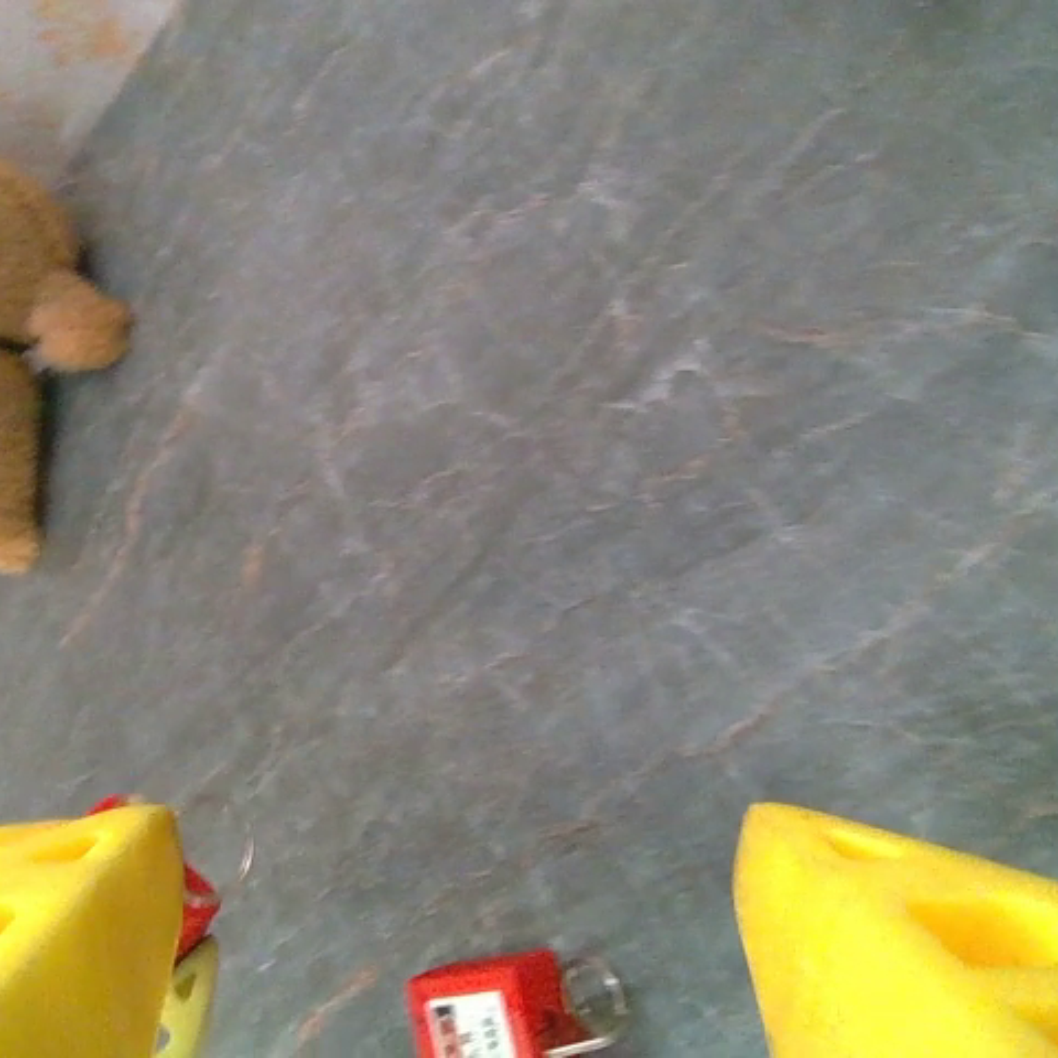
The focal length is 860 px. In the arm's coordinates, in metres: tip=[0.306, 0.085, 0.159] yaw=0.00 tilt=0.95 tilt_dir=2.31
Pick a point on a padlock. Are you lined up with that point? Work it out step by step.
Padlock: at (508, 1003)
Spot straight below the gripper: (891, 760)
Error right in the picture ≈ -0.098 m
Error up in the picture ≈ -0.069 m
Picture right, in the arm's axes = (cos(yaw), sin(yaw)) = (cos(0.00), sin(0.00)) = (1.000, 0.000)
Picture up, in the arm's axes = (-sin(yaw), cos(yaw)) = (0.000, 1.000)
Move = error right × picture right + error up × picture up = -0.098 × (1.000, 0.000) + (-0.069) × (0.000, 1.000) = (-0.098, -0.069) m
Goal = tip + move = (0.306, 0.085) + (-0.098, -0.069) = (0.208, 0.016) m
Length of the move = √((-0.098)² + (-0.069)²) = 0.120 m
Lined up (within 0.02 m)? 0.120 ≥ 0.02, so no
